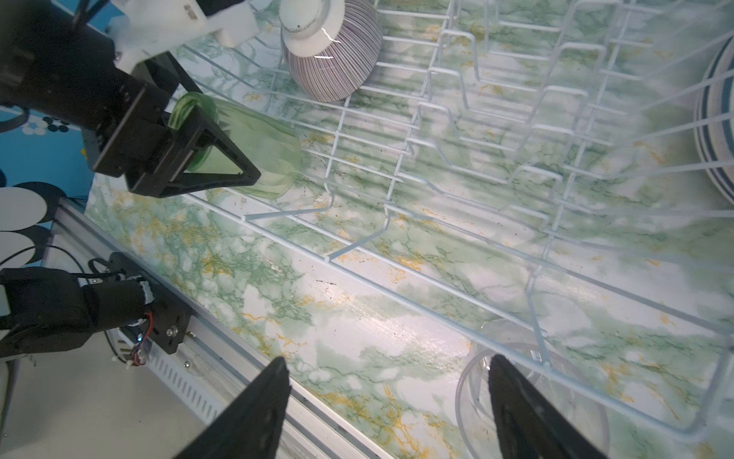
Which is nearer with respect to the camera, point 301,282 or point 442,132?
point 442,132

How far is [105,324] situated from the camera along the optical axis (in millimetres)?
340

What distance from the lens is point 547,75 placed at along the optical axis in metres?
0.237

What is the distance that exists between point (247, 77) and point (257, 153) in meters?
0.190

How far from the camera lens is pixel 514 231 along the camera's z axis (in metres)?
0.243

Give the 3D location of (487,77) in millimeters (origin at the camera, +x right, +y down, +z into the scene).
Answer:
(99, -136, 257)

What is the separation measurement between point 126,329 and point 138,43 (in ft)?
1.427

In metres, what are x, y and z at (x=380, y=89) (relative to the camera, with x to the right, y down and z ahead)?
(-0.007, -0.129, 0.265)

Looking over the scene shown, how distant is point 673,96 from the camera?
206mm

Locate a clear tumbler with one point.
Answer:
[556, 397]

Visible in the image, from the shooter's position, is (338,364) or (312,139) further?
(312,139)

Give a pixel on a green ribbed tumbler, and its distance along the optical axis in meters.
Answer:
(270,159), 0.258 meters

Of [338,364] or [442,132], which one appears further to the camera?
[338,364]

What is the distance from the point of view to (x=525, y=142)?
0.240 metres

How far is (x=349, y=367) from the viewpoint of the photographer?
0.952 feet

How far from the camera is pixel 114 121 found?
0.513ft

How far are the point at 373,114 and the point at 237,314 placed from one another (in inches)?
11.92

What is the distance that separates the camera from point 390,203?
28.2 cm

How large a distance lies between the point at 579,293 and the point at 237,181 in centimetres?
31.6

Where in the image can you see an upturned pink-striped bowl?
[333, 59]
